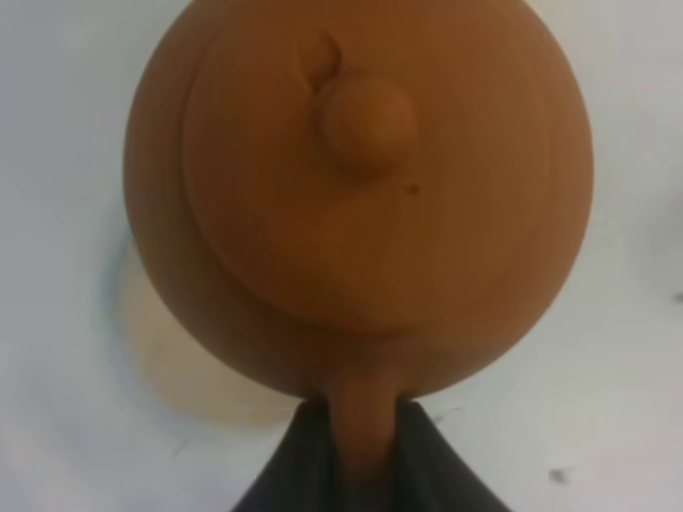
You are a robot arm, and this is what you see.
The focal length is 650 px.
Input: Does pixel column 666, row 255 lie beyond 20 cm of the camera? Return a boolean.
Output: true
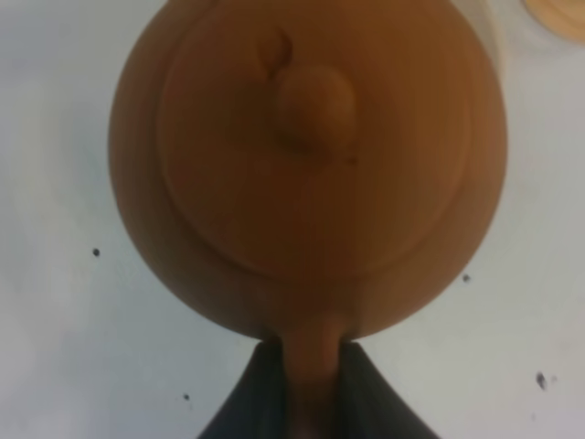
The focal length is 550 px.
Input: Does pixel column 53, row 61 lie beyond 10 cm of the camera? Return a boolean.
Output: true
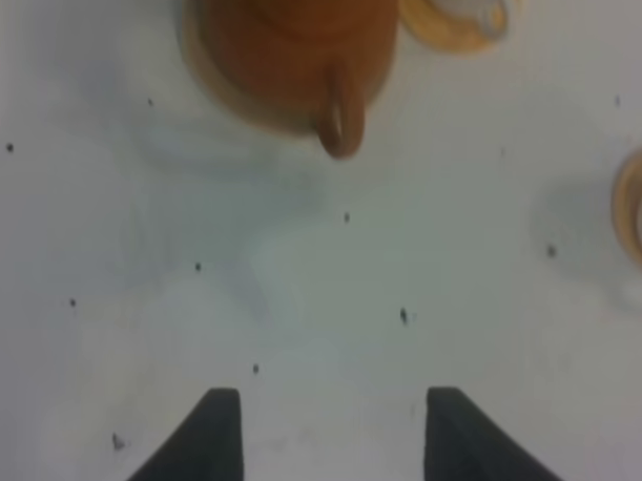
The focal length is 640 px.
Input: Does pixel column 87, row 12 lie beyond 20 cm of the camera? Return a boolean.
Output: true
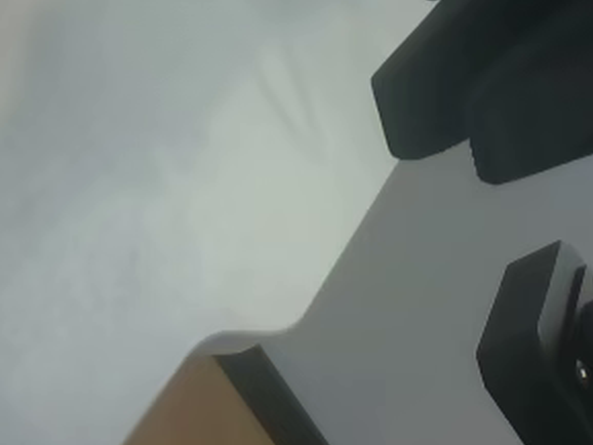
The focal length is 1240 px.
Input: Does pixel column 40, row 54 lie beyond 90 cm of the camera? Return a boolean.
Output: false
